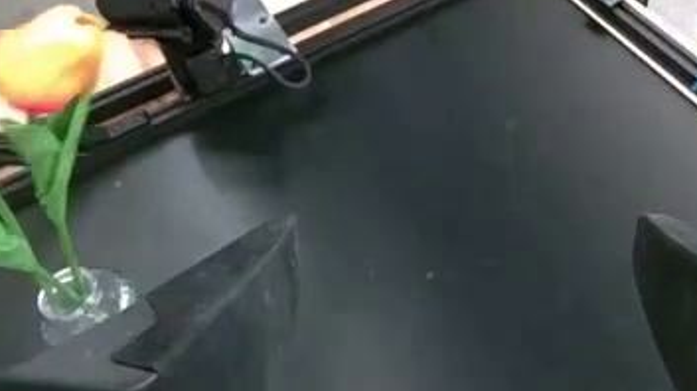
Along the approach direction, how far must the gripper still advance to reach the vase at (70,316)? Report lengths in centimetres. 23.2cm
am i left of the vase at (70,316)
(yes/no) no
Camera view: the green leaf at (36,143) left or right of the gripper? left
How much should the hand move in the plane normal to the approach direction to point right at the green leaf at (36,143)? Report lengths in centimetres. left by 16.8cm, down by 3.9cm
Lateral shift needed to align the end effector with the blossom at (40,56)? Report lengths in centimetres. left by 15.4cm
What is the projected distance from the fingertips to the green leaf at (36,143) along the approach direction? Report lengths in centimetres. 14.4cm
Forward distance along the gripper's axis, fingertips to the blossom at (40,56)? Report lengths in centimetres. 13.7cm
